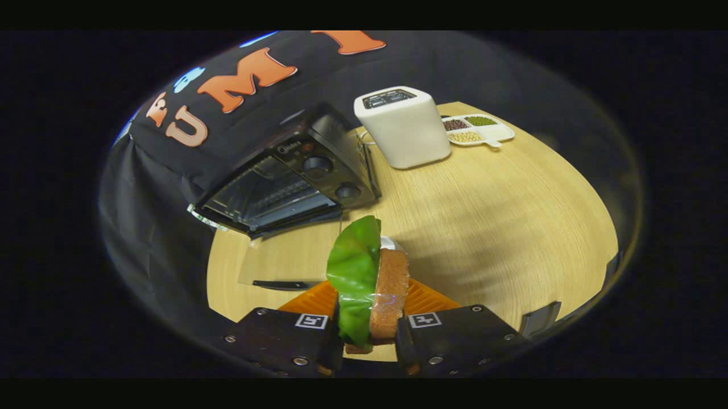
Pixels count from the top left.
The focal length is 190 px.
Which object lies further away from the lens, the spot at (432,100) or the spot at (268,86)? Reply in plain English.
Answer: I think the spot at (268,86).
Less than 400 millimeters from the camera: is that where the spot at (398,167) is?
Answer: Yep
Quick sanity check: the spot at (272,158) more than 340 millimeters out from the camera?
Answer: Nope
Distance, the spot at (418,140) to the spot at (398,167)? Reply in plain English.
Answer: They're about 67 millimeters apart.
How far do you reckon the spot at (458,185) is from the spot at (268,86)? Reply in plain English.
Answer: 718 millimeters or so.
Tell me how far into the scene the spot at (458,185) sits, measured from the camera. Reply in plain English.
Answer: Around 249 millimeters.
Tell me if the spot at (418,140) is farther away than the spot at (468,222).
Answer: Yep
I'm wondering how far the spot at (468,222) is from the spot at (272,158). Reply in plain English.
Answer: Close to 254 millimeters.
